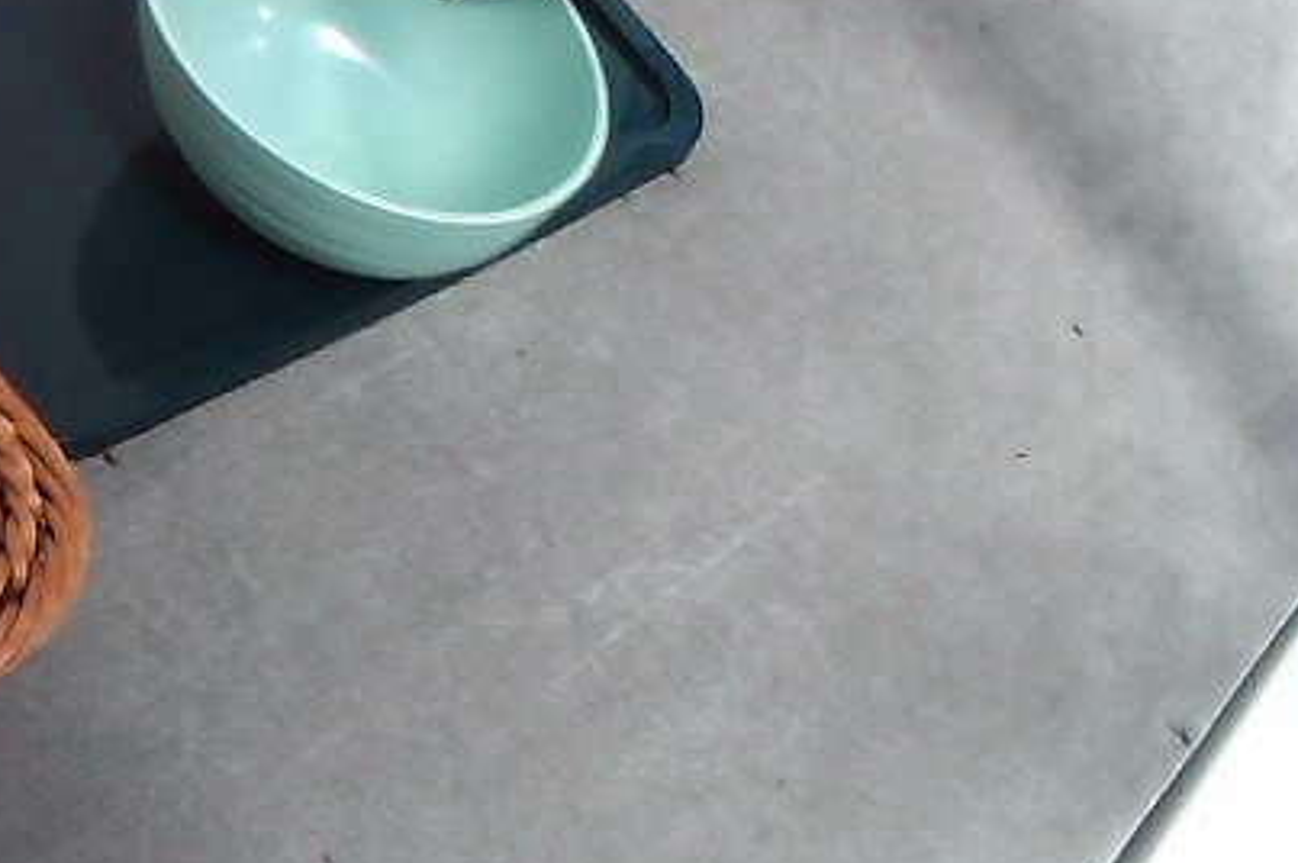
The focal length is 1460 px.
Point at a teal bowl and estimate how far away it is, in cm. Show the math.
Position in the image: (394, 127)
Opposite edges: (146, 64), (600, 64)
Span in the image = 600 - 146 = 454 px
Physical span ~ 12.1 cm
Depth = focal length * physical span / span in the image = 1460 * 12.1 / 454 = 38.9 cm
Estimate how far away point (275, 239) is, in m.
0.377
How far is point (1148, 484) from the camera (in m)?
0.523
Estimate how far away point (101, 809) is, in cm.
31.7
